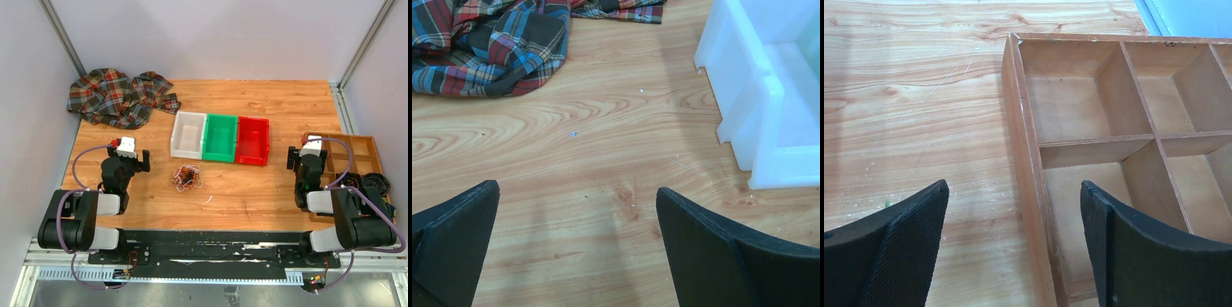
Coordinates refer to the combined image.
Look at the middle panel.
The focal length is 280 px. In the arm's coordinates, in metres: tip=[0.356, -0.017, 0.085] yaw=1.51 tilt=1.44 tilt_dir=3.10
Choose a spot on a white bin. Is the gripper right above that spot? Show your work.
White bin: pixel (749, 128)
Going straight down, the gripper lands at: (588, 231)
Offset right in the picture: about 0.119 m
Offset up in the picture: about 0.059 m
Picture right, in the arm's axes = (cos(yaw), sin(yaw)) = (cos(1.51), sin(1.51)) = (0.061, 0.998)
Picture up, in the arm's axes = (-sin(yaw), cos(yaw)) = (-0.998, 0.061)
Move = offset right * picture right + offset up * picture up = 0.119 * (0.061, 0.998) + 0.059 * (-0.998, 0.061) = (-0.052, 0.122) m
New position = tip + move = (0.356, -0.017) + (-0.052, 0.122) = (0.304, 0.105) m
Distance to move = sqrt((-0.052)^2 + 0.122^2) = 0.133 m
Lined up (within 0.02 m)? 0.133 >= 0.02, so no
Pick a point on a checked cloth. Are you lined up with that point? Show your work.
Checked cloth: pixel (444, 44)
Going straight down, the gripper lands at: (588, 231)
Offset right in the picture: about -0.141 m
Offset up in the picture: about 0.172 m
Picture right, in the arm's axes = (cos(yaw), sin(yaw)) = (cos(1.51), sin(1.51)) = (0.061, 0.998)
Picture up, in the arm's axes = (-sin(yaw), cos(yaw)) = (-0.998, 0.061)
Move = offset right * picture right + offset up * picture up = -0.141 * (0.061, 0.998) + 0.172 * (-0.998, 0.061) = (-0.180, -0.130) m
New position = tip + move = (0.356, -0.017) + (-0.180, -0.130) = (0.176, -0.147) m
Distance to move = sqrt((-0.180)^2 + (-0.130)^2) = 0.222 m
Lined up (within 0.02 m)? 0.222 >= 0.02, so no
